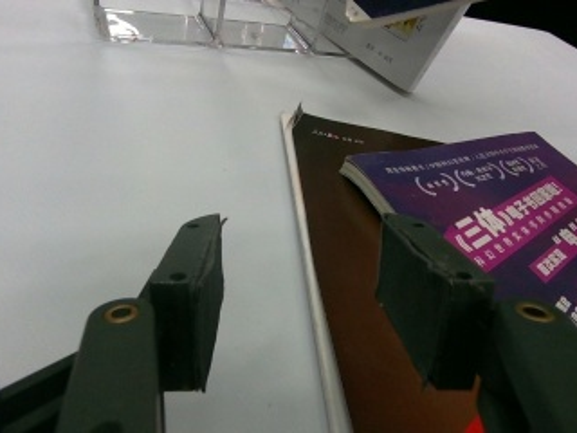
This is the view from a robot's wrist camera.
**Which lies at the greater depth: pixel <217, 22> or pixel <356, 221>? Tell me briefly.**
Out of pixel <217, 22> and pixel <356, 221>, the one further from the camera is pixel <217, 22>.

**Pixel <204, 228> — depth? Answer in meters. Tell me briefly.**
Pixel <204, 228> appears at a camera distance of 0.093 m.

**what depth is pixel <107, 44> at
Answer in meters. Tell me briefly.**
The distance from the camera to pixel <107, 44> is 0.246 m.

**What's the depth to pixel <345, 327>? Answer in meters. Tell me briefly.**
The camera is separated from pixel <345, 327> by 0.146 m.

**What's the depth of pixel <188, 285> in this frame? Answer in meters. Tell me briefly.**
Pixel <188, 285> is at a depth of 0.070 m.

